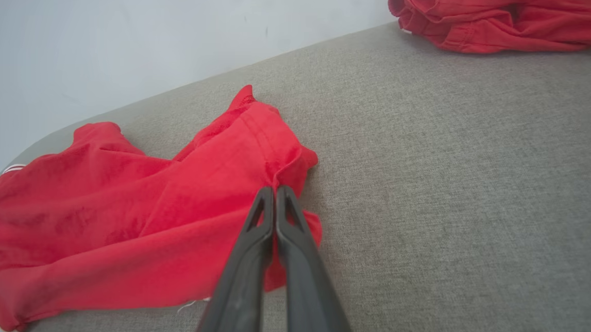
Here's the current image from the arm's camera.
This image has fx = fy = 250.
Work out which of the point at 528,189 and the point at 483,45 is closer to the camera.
The point at 528,189
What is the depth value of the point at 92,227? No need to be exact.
7 inches
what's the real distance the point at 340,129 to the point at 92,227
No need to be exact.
8 inches
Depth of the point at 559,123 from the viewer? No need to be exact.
6 inches
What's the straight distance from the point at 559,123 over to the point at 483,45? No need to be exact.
4 inches
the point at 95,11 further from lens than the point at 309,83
Yep
